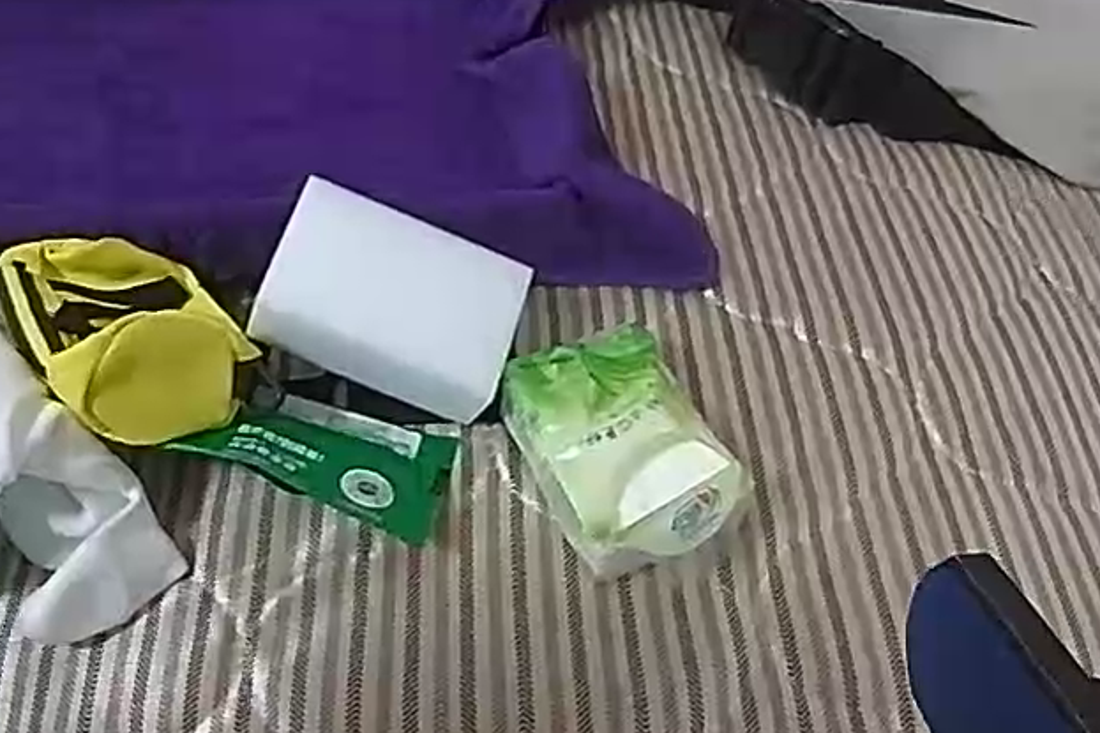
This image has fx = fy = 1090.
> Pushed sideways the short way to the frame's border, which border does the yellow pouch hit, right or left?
left
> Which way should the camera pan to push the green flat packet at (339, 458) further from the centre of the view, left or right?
right
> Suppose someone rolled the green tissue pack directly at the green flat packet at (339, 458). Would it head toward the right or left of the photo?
left
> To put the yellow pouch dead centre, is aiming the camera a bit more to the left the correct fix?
yes
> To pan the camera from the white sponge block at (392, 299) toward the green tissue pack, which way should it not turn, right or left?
left
